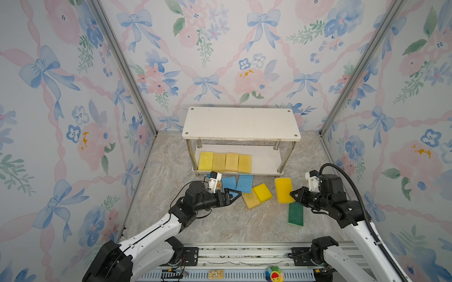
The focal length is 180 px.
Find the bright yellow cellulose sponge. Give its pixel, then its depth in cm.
(206, 160), 98.6 cm
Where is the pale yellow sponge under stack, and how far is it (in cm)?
(252, 200), 90.1 cm
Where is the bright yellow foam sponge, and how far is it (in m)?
(262, 191), 0.933 m
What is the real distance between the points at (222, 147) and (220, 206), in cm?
45.2
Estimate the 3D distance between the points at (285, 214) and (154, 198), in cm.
68.3
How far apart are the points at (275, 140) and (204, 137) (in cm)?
29.7
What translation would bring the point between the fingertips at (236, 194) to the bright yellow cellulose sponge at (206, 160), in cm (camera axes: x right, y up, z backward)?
-15.8, 13.4, -22.8
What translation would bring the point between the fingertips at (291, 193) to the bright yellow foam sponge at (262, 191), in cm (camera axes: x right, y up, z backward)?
-9.5, -2.8, -16.5
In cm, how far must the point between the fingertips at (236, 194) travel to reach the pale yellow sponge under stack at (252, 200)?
18.1
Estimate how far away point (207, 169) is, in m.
0.95
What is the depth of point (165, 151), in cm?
112.4
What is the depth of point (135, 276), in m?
0.47
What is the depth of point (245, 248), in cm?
79.1
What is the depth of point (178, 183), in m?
0.98
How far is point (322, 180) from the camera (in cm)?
59.4
